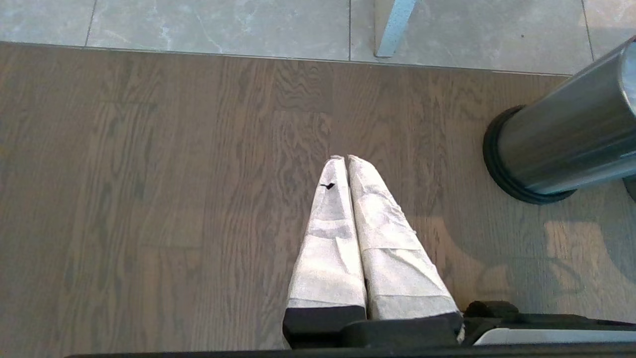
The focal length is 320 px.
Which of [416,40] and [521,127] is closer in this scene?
[521,127]

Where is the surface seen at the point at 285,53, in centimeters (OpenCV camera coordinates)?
(-7.9, -30.8, 77.1)

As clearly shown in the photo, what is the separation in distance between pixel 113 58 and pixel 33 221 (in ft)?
1.293

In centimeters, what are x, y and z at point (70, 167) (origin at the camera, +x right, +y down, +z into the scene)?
(-52.8, -3.1, 68.0)

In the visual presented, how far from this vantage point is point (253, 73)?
75.3 centimetres

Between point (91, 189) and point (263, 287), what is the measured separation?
0.416m

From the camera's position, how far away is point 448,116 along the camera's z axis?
75.3 centimetres

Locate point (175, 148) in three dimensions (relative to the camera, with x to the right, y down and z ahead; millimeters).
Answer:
(-314, -74, 701)

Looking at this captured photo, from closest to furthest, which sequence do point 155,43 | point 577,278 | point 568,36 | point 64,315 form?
1. point 64,315
2. point 577,278
3. point 155,43
4. point 568,36

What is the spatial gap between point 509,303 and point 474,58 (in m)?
0.567

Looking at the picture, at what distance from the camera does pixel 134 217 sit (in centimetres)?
66.2

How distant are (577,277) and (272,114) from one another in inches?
29.51

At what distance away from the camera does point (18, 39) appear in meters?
0.744

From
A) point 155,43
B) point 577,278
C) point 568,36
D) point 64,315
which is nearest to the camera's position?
point 64,315

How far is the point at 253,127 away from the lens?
0.723 meters

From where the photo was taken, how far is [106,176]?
67.9cm

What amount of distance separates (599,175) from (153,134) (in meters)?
0.854

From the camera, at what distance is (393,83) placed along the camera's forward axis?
766 mm

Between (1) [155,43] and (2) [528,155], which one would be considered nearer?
(2) [528,155]

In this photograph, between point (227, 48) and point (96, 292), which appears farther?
point (227, 48)

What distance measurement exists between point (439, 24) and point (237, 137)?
22.76 inches

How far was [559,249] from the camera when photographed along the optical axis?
2.271 feet

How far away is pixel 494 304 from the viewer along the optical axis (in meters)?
0.598
